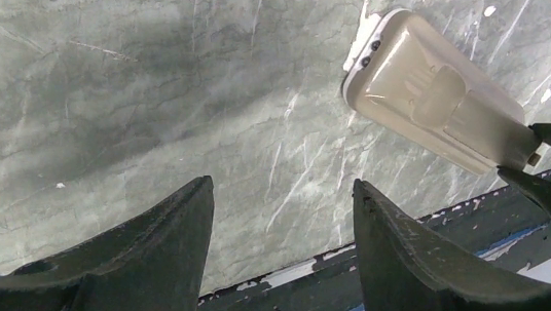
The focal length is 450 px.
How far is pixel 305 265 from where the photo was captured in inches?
9.88

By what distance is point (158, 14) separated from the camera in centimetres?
14.6

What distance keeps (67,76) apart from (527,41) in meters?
0.24

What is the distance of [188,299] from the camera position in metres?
0.12

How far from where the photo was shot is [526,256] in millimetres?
403

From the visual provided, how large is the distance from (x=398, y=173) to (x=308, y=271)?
75 mm

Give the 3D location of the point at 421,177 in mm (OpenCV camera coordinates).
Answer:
(89, 13, 265)

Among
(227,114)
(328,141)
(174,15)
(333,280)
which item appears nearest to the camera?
(174,15)

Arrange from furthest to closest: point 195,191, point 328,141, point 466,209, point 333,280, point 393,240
point 466,209
point 333,280
point 328,141
point 195,191
point 393,240

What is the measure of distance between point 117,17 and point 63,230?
8.2 cm

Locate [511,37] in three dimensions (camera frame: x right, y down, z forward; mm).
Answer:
(134, -67, 241)

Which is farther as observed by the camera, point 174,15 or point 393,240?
point 174,15

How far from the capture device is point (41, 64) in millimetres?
137

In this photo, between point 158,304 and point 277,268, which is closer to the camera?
point 158,304

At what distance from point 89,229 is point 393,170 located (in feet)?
0.51

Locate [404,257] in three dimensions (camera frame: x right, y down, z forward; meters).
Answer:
(0.024, 0.019, 0.082)

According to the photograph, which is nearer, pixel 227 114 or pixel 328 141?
pixel 227 114

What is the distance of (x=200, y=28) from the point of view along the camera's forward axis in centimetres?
15.5

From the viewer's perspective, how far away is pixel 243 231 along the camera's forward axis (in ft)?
0.71

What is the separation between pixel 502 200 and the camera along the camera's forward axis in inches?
13.07

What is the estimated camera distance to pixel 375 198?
0.388ft

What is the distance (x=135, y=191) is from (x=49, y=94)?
50mm

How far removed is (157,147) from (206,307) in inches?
3.87
